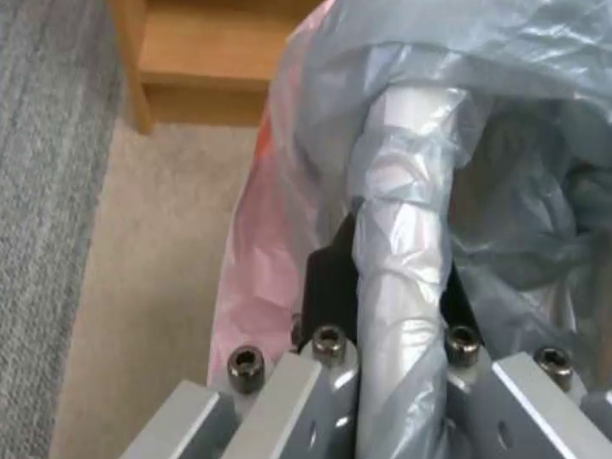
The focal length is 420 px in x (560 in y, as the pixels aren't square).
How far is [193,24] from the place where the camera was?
1.567ft

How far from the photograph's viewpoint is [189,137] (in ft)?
1.614

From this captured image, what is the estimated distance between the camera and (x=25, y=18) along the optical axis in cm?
54.7

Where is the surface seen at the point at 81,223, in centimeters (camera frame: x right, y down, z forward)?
(-22.5, -0.5, 43.6)

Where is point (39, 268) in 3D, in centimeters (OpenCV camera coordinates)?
(-25.1, 2.8, 41.1)

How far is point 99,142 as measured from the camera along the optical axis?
0.480 metres

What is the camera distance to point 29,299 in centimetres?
39.8

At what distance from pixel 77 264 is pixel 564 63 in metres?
0.425

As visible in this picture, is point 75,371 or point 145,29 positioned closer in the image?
point 75,371

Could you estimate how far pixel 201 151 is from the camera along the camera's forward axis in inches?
19.13

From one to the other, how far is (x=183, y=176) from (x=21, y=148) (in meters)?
0.170

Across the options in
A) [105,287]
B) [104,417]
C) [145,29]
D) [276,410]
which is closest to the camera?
[276,410]

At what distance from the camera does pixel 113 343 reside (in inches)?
15.29

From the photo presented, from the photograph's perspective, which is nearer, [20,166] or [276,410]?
[276,410]

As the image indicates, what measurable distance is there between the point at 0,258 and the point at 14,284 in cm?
2.7

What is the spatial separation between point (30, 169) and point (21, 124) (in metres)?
0.051

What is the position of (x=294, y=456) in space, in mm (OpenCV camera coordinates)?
(-2, 32, 78)

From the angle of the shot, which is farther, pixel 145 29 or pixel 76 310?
pixel 145 29

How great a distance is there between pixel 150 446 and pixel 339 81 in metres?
0.088

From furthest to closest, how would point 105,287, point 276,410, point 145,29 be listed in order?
point 145,29 > point 105,287 > point 276,410

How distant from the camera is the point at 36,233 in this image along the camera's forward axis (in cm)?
42.6

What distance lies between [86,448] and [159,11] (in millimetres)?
343

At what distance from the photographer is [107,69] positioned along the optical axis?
1.729ft
